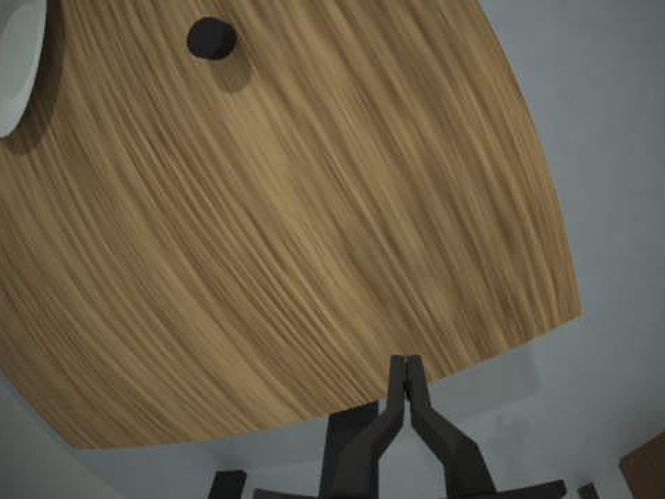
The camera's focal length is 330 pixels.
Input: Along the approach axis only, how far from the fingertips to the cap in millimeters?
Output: 88 millimetres
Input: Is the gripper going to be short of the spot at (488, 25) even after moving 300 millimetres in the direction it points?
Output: no
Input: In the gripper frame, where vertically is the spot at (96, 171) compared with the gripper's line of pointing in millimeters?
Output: up by 78 millimetres
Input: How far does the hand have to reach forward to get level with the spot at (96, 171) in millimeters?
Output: 104 millimetres
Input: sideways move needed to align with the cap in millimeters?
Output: left by 113 millimetres
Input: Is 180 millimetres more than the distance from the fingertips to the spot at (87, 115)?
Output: no
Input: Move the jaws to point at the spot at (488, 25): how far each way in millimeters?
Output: right by 55 millimetres; up by 160 millimetres
